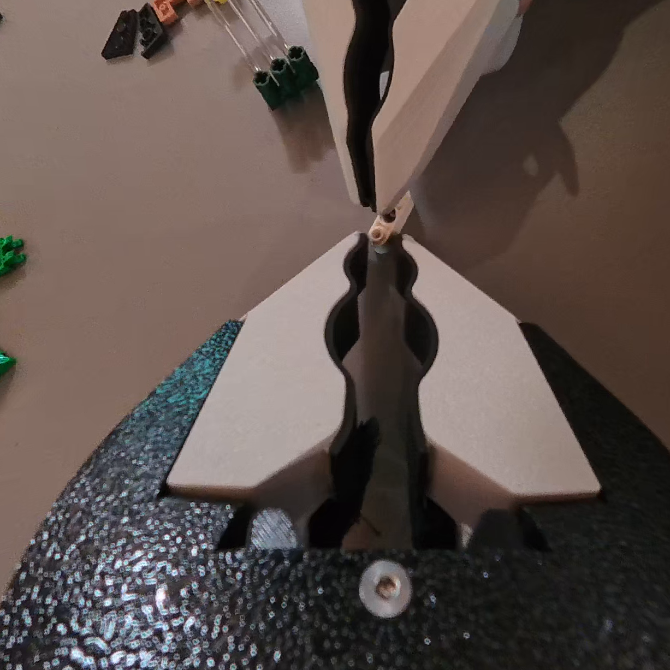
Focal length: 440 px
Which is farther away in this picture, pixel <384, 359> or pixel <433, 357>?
Pixel <384, 359>.
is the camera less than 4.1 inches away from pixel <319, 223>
No.
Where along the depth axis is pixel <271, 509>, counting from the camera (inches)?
2.7 inches.
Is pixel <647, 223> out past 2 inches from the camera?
Yes.
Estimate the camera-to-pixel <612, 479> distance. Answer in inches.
2.5 inches.
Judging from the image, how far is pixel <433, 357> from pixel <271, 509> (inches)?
1.6 inches.
